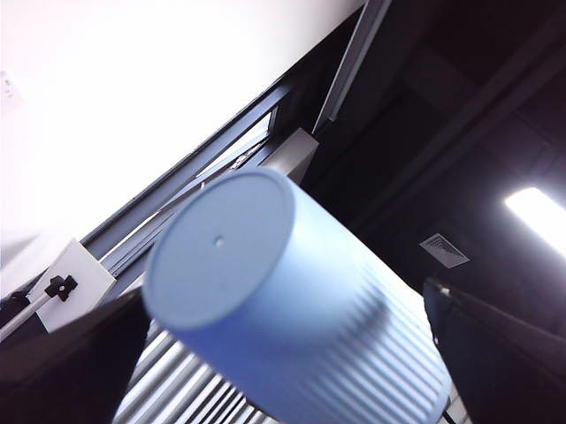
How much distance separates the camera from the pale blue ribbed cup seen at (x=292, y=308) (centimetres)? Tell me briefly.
Along the camera's viewing axis, the pale blue ribbed cup seen at (x=292, y=308) is 9.7cm out.
